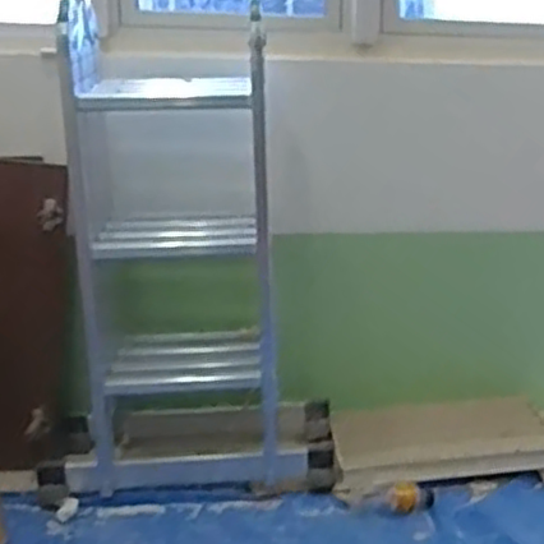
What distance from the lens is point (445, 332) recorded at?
2.10 metres

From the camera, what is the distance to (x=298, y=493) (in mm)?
1752

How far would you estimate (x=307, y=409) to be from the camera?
190.8cm

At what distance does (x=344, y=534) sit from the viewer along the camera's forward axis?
63.06 inches

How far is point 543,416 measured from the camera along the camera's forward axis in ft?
6.37

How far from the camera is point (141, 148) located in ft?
5.79

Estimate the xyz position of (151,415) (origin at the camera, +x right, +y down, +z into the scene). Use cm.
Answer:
(-24.7, 30.2, 184.5)

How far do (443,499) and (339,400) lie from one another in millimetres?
548

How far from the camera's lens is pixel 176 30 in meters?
1.80

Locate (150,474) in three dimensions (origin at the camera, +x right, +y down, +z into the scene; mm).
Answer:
(-240, 410, 1785)

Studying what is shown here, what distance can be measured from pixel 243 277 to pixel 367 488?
0.58 m

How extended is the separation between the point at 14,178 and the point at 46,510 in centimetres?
66.0

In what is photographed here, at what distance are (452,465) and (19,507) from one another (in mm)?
874

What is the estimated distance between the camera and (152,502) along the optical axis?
1.76 meters

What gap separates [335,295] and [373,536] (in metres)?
0.68

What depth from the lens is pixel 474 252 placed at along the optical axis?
79.43 inches

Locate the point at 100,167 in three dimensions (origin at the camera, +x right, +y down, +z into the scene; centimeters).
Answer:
(-33.2, -20.8, 170.3)

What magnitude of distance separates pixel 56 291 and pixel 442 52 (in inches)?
38.50
